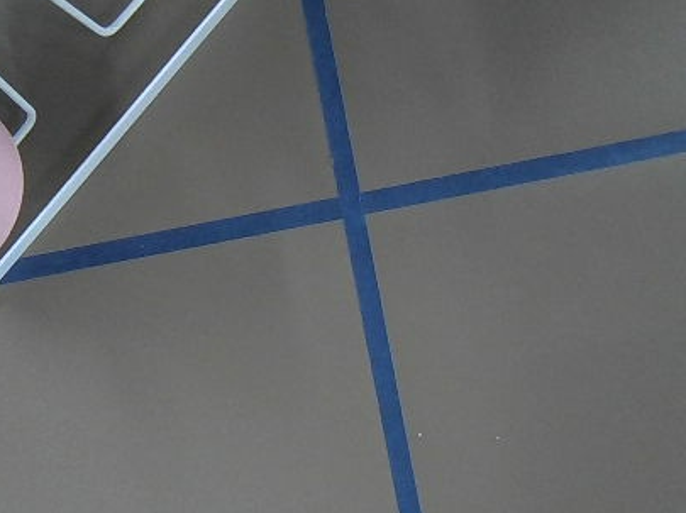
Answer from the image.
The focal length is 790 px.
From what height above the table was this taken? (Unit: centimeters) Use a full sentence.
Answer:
The camera is 35.2 cm above the table.
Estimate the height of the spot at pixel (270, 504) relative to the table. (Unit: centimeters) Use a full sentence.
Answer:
Relative to the table, the height of the spot at pixel (270, 504) is 0.0 cm.
